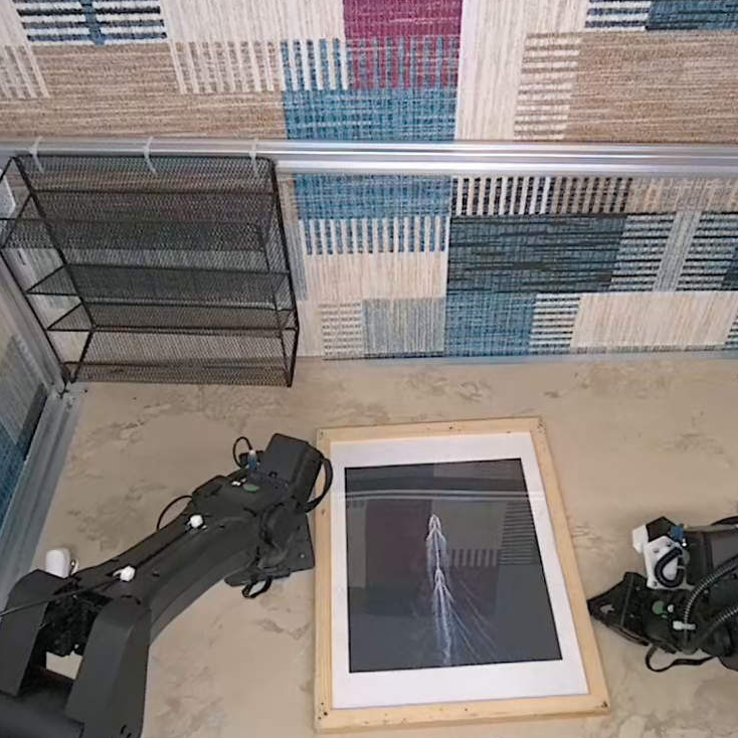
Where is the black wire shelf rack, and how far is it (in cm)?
(139, 268), 112.8 cm
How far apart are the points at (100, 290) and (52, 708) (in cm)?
81.1
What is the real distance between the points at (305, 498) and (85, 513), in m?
0.435
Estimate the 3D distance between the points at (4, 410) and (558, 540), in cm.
81.8
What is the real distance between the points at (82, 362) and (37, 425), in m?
0.174
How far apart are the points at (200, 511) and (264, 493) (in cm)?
7.1
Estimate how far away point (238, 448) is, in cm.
88.6
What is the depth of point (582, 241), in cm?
111.6
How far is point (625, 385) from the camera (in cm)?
120.9
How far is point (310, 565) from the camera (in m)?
0.858
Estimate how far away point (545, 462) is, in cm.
109.1
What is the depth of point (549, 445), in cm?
111.4
